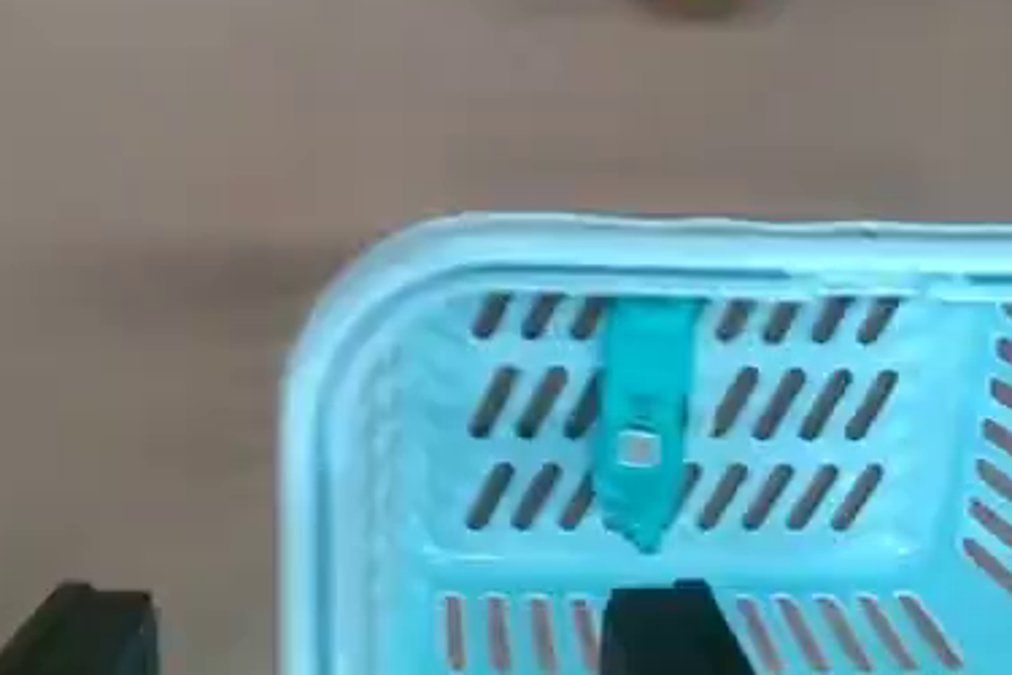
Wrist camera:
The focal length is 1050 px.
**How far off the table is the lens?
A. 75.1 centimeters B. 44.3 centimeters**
B

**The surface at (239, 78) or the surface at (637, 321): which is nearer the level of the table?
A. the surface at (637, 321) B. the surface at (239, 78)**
B

